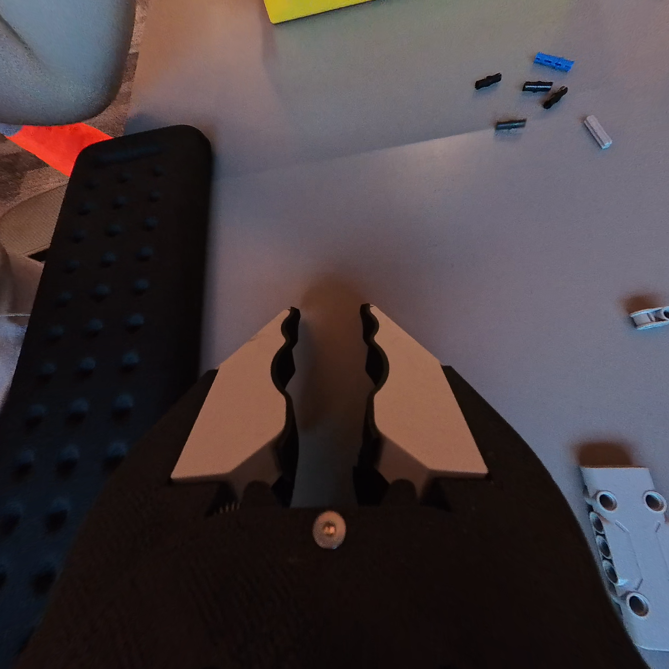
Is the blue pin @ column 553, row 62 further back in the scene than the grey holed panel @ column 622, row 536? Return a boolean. true
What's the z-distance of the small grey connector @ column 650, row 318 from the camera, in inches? 5.1 inches
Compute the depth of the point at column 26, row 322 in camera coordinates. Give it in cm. 16.8 centimeters
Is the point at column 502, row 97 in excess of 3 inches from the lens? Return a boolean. true
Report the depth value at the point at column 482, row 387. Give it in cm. 13.6 centimeters
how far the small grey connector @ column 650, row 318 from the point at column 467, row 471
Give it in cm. 13.8 centimeters
